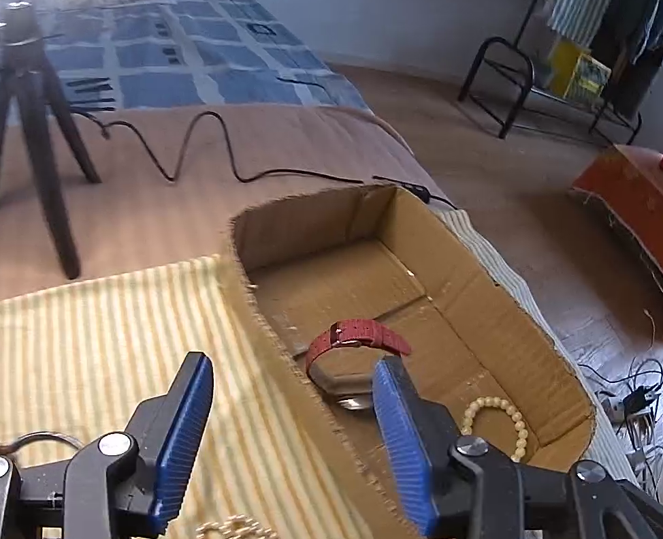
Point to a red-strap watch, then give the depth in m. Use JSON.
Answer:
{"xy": [357, 336], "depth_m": 0.250}

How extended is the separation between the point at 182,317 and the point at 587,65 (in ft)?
7.196

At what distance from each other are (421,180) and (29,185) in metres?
0.452

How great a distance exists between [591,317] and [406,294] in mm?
932

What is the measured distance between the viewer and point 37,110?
0.213m

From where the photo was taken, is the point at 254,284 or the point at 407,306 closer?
the point at 254,284

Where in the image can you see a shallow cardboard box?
[520,306]

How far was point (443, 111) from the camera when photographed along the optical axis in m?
1.647

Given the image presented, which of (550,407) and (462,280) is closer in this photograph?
(550,407)

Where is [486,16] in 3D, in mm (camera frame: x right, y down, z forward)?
(808, -1244, 1726)

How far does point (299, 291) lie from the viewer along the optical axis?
12.37 inches

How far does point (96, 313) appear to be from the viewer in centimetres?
25.6

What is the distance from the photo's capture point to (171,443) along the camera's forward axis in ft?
0.253

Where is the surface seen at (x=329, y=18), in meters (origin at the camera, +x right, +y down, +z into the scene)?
(0.015, -1.030, 1.511)

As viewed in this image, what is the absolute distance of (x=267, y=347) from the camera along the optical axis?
23.5 centimetres

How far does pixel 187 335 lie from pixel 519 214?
1.207 meters

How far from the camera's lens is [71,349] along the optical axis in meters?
0.231

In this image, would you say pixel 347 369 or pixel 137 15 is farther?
pixel 137 15

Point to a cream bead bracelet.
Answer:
(496, 428)

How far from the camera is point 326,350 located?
27.5cm
